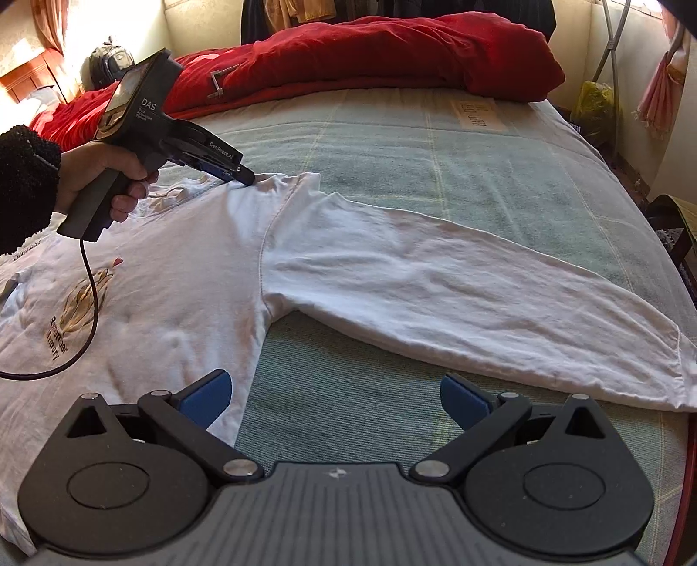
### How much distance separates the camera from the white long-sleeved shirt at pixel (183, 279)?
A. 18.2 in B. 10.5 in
B. 10.5 in

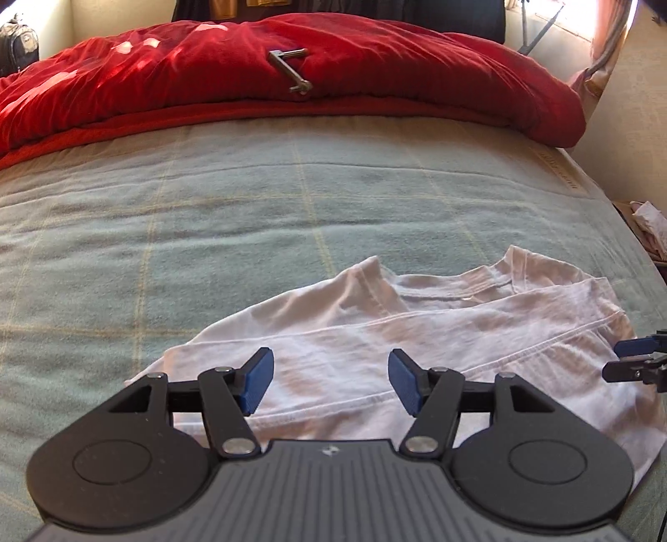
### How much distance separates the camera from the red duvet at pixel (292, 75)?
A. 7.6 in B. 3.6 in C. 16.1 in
C. 16.1 in

